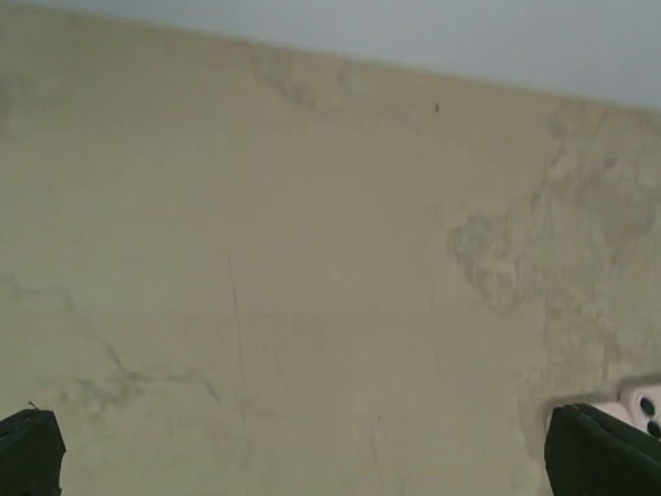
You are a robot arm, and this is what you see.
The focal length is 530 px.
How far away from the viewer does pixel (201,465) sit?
0.312 m.
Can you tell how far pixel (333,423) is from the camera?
0.350 m.
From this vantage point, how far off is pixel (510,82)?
0.532 m.
